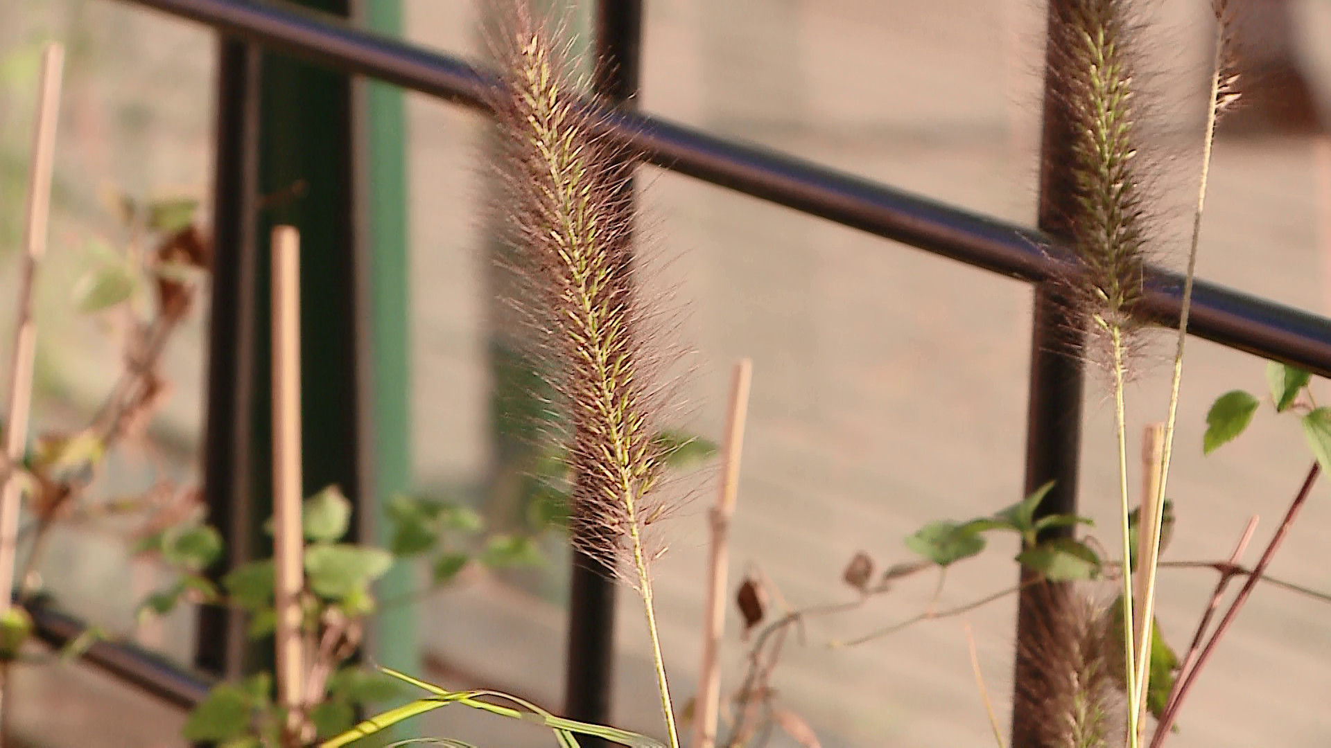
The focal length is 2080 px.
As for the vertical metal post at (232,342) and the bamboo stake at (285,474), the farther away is the vertical metal post.
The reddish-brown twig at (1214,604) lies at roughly fifty centimetres from the camera.
